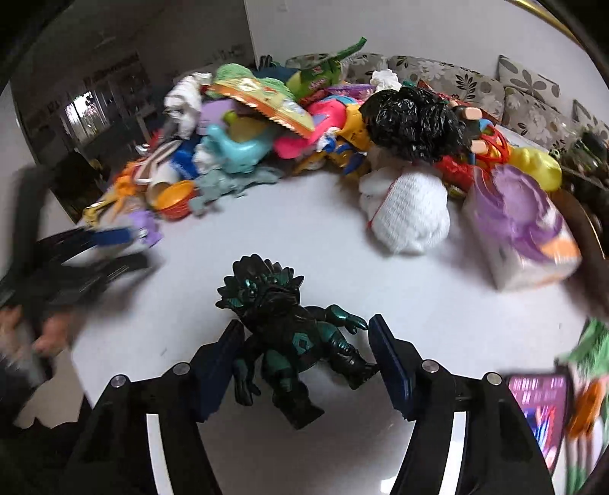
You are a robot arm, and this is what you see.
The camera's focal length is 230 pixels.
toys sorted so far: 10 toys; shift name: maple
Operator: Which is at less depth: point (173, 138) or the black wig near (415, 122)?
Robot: black wig near (415, 122)
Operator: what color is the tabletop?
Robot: white
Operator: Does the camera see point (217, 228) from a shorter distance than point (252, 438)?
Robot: No.
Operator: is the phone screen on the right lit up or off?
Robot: the phone screen is lit up.
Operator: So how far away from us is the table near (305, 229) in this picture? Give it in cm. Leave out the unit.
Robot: 19.2
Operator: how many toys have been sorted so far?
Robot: 10 toys have been sorted so far.
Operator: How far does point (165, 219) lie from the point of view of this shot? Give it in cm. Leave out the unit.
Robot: 23.1
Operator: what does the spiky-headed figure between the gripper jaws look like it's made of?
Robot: shiny plastic or vinyl
